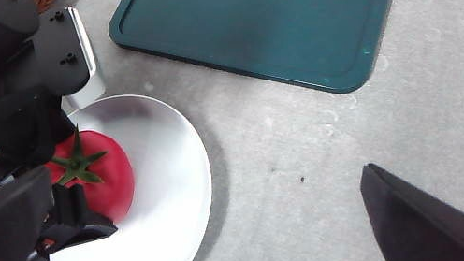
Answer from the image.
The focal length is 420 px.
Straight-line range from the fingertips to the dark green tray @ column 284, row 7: 0.300m.
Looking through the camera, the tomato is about 0.305m away.
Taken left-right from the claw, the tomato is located 0.085m to the left.
